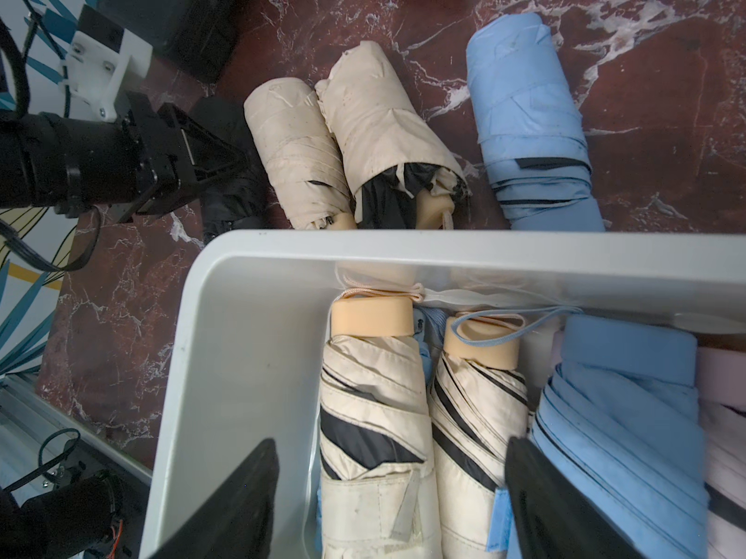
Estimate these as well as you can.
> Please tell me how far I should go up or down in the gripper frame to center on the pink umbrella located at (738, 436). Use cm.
down: 3 cm
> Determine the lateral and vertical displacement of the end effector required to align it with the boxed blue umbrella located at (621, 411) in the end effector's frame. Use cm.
right: 10 cm; down: 3 cm
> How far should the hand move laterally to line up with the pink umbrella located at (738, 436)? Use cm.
right: 15 cm
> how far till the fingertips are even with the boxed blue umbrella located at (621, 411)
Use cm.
around 4 cm
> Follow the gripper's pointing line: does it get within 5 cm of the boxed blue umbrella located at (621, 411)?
no
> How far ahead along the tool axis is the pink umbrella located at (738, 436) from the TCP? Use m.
around 0.03 m
